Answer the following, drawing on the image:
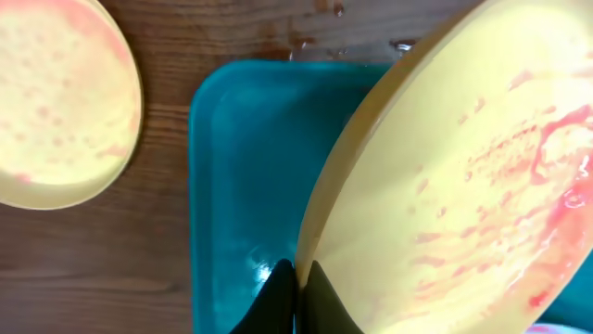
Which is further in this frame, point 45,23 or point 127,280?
point 127,280

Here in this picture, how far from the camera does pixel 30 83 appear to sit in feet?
0.781

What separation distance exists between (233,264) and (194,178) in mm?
87

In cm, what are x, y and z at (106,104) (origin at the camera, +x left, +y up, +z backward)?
(15.4, 5.1, -23.9)

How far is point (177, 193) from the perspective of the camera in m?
0.256

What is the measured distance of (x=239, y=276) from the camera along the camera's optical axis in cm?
27.0

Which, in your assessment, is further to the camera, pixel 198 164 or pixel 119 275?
pixel 119 275

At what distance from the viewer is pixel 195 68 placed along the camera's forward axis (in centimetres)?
23.4

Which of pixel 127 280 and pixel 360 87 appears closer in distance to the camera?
pixel 360 87

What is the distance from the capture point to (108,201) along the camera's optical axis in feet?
0.855

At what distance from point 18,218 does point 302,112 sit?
0.890 ft

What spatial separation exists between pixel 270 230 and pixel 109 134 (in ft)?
0.503

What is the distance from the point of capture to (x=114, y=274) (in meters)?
0.275

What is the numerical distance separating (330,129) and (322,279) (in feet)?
0.566

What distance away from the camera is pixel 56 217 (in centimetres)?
26.6

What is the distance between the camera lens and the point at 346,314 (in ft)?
0.203

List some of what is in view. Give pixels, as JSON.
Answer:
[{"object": "yellow plate", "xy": [446, 186]}]

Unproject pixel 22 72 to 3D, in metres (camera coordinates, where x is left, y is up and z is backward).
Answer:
(0.218, 0.075, -0.237)
